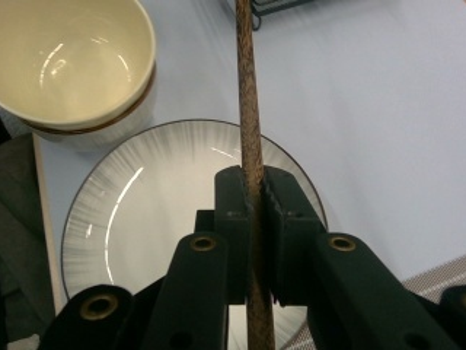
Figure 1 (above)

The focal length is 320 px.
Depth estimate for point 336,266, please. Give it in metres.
0.064
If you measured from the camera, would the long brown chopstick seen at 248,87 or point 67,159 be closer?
long brown chopstick seen at 248,87
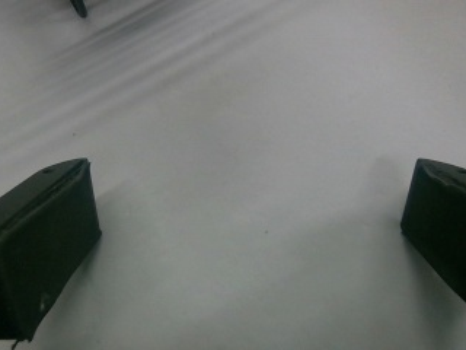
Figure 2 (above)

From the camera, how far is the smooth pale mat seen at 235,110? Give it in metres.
0.116
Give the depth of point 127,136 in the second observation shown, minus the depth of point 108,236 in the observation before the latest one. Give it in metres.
-0.123
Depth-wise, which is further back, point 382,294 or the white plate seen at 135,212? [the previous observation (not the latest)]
white plate seen at 135,212
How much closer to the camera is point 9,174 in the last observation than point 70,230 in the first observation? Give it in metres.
0.111
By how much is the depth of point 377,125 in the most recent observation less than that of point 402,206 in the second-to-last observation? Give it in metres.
0.158
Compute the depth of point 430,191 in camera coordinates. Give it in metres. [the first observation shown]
0.279
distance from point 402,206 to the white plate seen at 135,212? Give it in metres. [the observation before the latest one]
0.223
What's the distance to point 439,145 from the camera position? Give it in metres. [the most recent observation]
0.112
